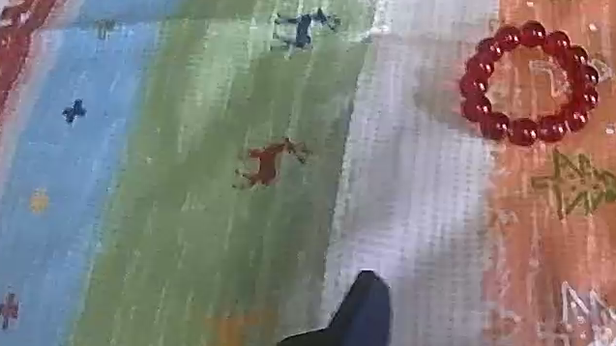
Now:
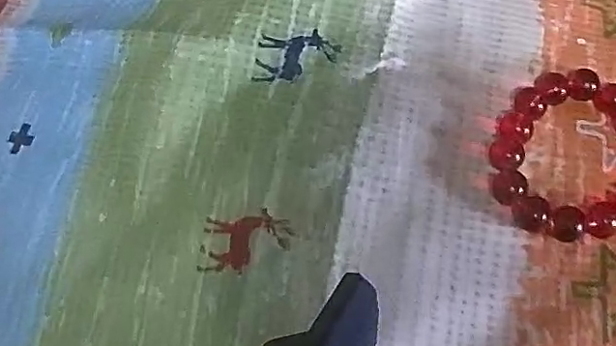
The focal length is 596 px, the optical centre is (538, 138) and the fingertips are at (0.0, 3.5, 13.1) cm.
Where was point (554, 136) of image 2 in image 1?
[511, 73]
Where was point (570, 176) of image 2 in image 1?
[525, 100]
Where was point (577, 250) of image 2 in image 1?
[534, 153]
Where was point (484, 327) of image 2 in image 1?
[463, 211]
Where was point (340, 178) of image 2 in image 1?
[346, 110]
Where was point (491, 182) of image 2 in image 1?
[463, 107]
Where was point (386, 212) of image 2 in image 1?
[382, 132]
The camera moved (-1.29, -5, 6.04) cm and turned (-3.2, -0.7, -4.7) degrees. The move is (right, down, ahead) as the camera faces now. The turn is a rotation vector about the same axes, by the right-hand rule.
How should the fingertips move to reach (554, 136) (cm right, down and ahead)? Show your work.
In image 1: (511, 73)
Lens distortion: small
Corrected for the turn = (511, 73) rotated by (3.2, 0.7, 4.7) degrees = (525, 37)
Parallax in y = 37 - 136 = -99 px
Pixels from centre = 37 - 138 = -101 px
Depth = (focal length * move down - pixels from centre * move ahead) / parallax = (596 * (-5) - (-101) * 6.04) / (-99) = (-2980 - (-610.04)) / (-99) = -2369.96 / (-99) = 23.9 cm
Right of the camera = (x - centre x) * depth / focal length = (554 - 538) * 23.9 / 596 = 0.6 cm
Down from the camera = (y - centre y) * depth / focal length = (136 - 138) * 23.9 / 596 = -0.1 cm
Offset = (right, down, depth) - fingertips = (0.6, -0.1, 23.9) - (0.0, 3.5, 13.1) = (0.6, -3.6, 10.8) cm
Between the fingers? no
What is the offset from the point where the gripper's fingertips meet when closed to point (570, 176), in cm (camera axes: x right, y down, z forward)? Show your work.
In image 1: (525, 100)
Lens distortion: small
Corrected for the turn = (525, 100) rotated by (3.2, 0.7, 4.7) degrees = (537, 66)
Parallax in y = 66 - 176 = -110 px
Pixels from centre = 66 - 138 = -72 px
Depth = (focal length * move down - pixels from centre * move ahead) / parallax = (596 * (-5) - (-72) * 6.04) / (-110) = (-2980 - (-434.88)) / (-110) = -2545.12 / (-110) = 23.1 cm
Right of the camera = (x - centre x) * depth / focal length = (570 - 538) * 23.1 / 596 = 1.2 cm
Down from the camera = (y - centre y) * depth / focal length = (176 - 138) * 23.1 / 596 = 1.5 cm
Offset = (right, down, depth) - fingertips = (1.2, 1.5, 23.1) - (0.0, 3.5, 13.1) = (1.2, -2.0, 10.0) cm
Between the fingers? no
